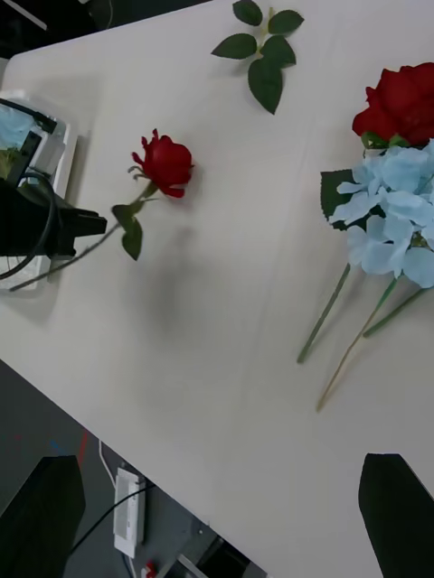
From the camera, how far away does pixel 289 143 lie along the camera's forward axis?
440mm

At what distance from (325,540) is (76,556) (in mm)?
1900

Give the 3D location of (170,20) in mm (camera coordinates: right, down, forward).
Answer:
(-69, -440, 572)

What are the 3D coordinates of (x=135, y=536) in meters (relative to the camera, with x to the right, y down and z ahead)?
(-0.315, 1.001, 1.430)

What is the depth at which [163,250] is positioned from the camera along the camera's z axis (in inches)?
21.62

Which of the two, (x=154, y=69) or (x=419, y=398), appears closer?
(x=419, y=398)

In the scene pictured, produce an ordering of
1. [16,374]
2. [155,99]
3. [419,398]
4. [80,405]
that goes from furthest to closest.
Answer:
[16,374]
[80,405]
[155,99]
[419,398]

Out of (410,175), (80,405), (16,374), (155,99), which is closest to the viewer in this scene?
(410,175)

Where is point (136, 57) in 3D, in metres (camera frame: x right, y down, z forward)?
(-0.132, -0.407, 0.613)

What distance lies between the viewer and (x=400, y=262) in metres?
0.269

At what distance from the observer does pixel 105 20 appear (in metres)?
1.906

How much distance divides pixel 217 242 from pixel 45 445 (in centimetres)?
198.6

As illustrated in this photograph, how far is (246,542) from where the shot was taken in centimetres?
44.2

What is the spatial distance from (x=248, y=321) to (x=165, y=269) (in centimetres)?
16.2

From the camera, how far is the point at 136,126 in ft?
1.979

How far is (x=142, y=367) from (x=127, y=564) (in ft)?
4.863

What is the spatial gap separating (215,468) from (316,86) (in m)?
0.503

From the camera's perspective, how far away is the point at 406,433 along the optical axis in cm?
34.9

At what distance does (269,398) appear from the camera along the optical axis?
43.5 cm

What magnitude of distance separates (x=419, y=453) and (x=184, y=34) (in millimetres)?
647

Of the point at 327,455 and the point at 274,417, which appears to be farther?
the point at 274,417

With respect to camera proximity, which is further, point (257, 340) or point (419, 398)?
point (257, 340)

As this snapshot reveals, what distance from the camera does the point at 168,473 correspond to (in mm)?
520
